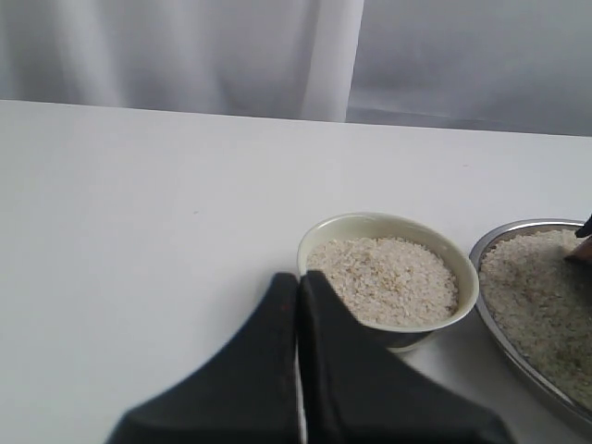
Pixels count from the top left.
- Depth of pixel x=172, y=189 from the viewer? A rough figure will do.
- 49 centimeters
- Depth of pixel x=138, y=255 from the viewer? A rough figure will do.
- 40 centimeters
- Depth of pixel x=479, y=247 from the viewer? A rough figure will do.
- 37 centimeters
